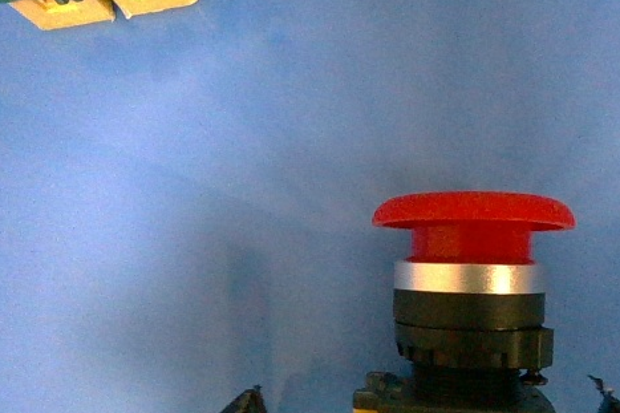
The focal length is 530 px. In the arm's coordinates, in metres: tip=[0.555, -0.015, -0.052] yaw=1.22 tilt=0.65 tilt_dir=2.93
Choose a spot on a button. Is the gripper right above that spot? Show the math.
Button: pixel (470, 340)
Spot straight below the gripper: (420, 393)
Error right in the picture: about 0.008 m
Error up in the picture: about 0.009 m
Picture right, in the arm's axes = (cos(yaw), sin(yaw)) = (cos(1.22), sin(1.22)) = (0.344, 0.939)
Picture up, in the arm's axes = (-sin(yaw), cos(yaw)) = (-0.939, 0.344)
Move = error right * picture right + error up * picture up = 0.008 * (0.344, 0.939) + 0.009 * (-0.939, 0.344) = (-0.006, 0.011) m
Goal = tip + move = (0.555, -0.015) + (-0.006, 0.011) = (0.549, -0.004) m
Length of the move = sqrt((-0.006)^2 + 0.011^2) = 0.013 m
Lined up (within 0.02 m)? 0.013 < 0.02, so yes
